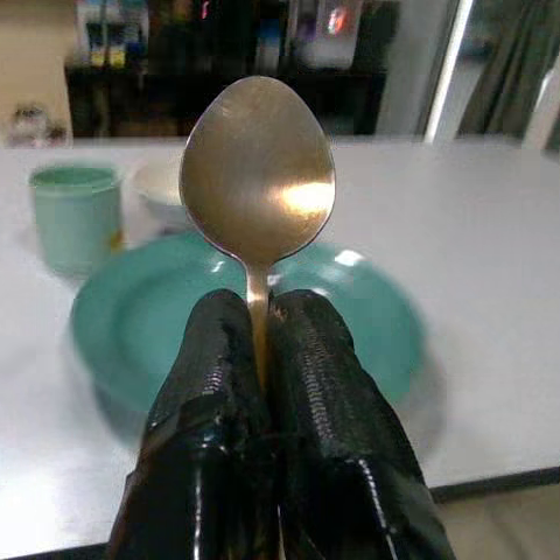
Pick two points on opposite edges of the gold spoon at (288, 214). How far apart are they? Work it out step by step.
Physical span ≈ 3.4 cm
Endpoints: (214, 247), (335, 194)
Span in the image = sqrt((335 - 214)^2 + (247 - 194)^2) = 132 px
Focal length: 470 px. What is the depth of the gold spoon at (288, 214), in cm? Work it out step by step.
Distance = focal length * physical span / span in the image = 470 * 3.4 / 132 = 12.1 cm
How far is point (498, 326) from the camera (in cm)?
36.5
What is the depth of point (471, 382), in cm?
30.9
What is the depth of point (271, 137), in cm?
12.6
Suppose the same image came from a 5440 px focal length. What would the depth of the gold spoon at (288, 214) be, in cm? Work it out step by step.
Distance = focal length * physical span / span in the image = 5440 * 3.4 / 132 = 140.1 cm
